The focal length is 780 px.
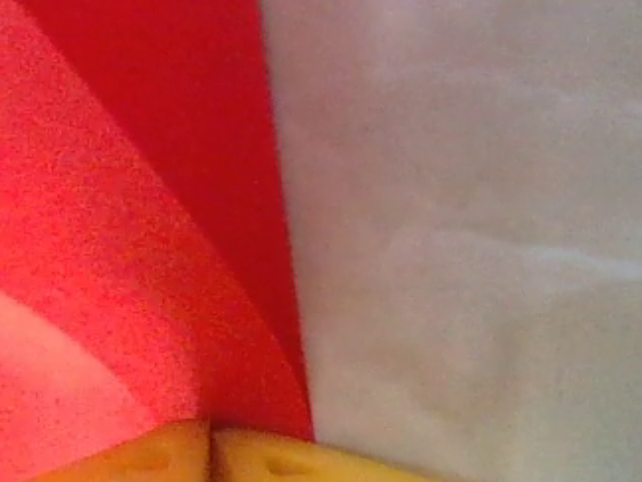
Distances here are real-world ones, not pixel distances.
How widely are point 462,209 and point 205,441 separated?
0.039 meters

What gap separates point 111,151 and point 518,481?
4.8cm

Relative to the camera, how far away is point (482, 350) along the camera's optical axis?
6.8 cm

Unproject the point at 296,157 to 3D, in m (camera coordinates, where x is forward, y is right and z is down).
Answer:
(0.068, -0.002, -0.007)

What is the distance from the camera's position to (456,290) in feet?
0.218

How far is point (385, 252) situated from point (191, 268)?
0.022m

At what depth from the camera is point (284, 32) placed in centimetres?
6.3

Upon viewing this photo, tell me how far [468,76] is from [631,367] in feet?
0.083

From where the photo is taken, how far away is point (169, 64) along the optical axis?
0.222 feet

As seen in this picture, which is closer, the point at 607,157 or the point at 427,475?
the point at 607,157

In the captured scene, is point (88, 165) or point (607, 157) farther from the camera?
point (88, 165)

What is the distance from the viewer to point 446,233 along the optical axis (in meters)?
0.064

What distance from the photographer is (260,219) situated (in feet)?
0.236

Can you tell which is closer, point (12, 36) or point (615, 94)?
point (615, 94)

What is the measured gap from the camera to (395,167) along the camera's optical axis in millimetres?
64

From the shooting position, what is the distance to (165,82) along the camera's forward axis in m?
0.069

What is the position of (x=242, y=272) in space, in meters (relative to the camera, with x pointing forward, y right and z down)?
(0.076, -0.008, 0.003)

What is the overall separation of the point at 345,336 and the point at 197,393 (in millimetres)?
22

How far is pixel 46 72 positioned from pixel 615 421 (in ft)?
0.196

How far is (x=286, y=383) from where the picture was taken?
0.262 feet

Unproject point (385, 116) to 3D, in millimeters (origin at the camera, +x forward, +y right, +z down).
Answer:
(62, 5, -10)
